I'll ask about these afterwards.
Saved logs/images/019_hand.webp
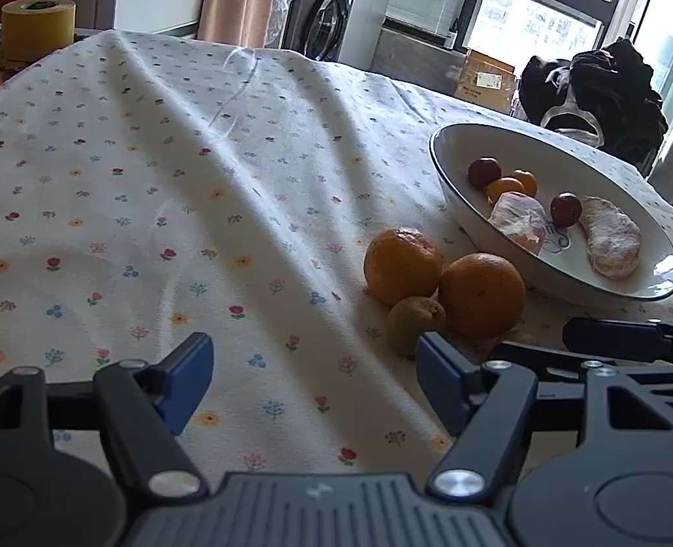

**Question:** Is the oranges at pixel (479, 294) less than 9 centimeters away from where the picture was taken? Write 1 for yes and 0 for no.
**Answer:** 0

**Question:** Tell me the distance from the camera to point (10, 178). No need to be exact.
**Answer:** Close to 23 centimeters.

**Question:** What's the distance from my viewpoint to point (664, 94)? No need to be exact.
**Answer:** Somewhere near 130 centimeters.

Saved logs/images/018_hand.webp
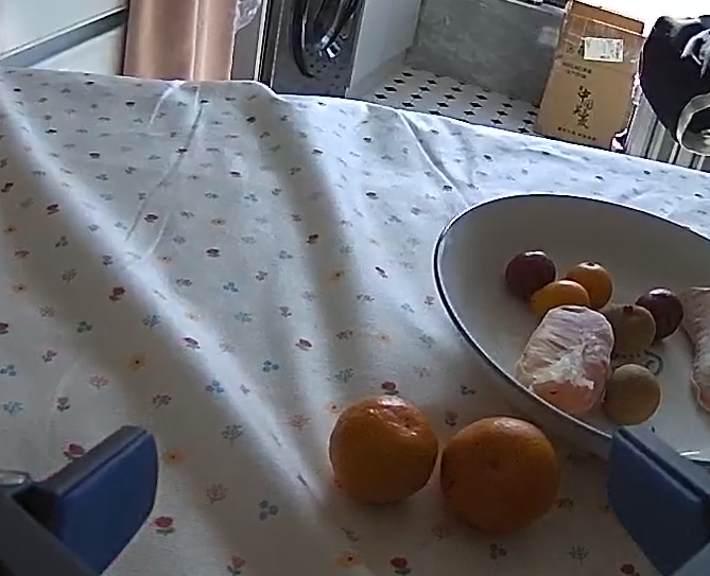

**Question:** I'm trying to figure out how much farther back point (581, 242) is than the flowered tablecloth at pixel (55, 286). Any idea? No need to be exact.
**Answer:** Roughly 8 centimeters farther from the camera.

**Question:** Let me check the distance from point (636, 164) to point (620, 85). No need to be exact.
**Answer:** approx 201 centimeters

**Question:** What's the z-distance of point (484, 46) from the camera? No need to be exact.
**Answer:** The camera is 286 centimeters from point (484, 46).

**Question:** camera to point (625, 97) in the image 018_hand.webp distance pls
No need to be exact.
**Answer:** Its depth is about 243 centimeters.

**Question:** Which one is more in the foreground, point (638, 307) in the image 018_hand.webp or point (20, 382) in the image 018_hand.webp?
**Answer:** Pretty sure it's point (20, 382) in the image 018_hand.webp.

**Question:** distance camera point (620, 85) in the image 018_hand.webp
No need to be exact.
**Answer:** It's about 243 centimeters away.

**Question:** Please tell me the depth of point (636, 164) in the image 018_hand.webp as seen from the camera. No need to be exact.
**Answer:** About 61 centimeters from the camera.

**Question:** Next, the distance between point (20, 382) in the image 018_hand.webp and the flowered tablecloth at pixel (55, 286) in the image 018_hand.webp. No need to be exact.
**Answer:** I get 7 centimeters.

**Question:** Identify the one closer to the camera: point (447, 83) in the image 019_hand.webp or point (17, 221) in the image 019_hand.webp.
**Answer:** That would be point (17, 221) in the image 019_hand.webp.

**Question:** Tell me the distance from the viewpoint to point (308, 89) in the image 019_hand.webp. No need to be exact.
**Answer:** It's roughly 44 centimeters from the lens.

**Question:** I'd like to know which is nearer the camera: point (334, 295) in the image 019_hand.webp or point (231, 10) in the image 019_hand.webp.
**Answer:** Closer: point (334, 295) in the image 019_hand.webp

